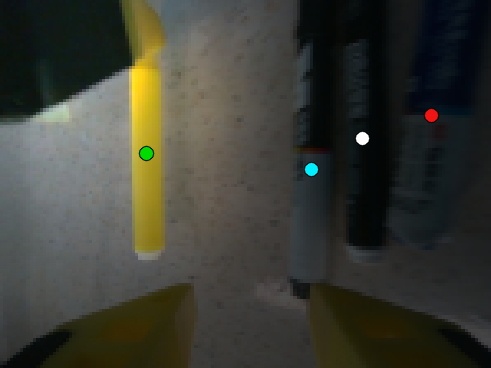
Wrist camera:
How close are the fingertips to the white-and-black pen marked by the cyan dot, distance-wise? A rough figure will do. 6 cm.
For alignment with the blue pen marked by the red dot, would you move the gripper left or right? Right.
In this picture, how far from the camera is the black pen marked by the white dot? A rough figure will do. 11 cm.
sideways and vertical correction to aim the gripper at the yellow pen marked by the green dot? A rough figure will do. Left 5 cm and up 2 cm.
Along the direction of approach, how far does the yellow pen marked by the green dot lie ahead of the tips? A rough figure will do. 8 cm.
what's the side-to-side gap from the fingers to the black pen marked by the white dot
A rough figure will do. Right 4 cm.
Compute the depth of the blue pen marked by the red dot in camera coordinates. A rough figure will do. 9 cm.
